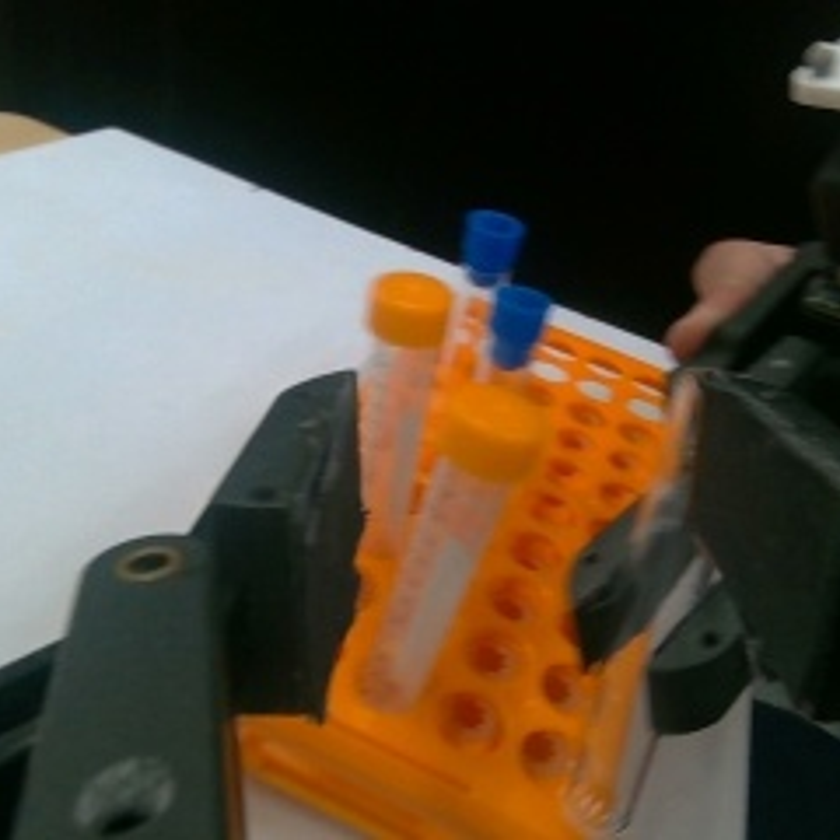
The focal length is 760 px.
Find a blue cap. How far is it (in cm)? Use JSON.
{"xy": [491, 232], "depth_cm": 22.9}
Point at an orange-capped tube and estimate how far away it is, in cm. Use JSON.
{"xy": [495, 428], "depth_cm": 14.6}
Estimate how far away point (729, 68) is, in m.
0.920
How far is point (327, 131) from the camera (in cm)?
119.8
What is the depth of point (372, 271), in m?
0.472
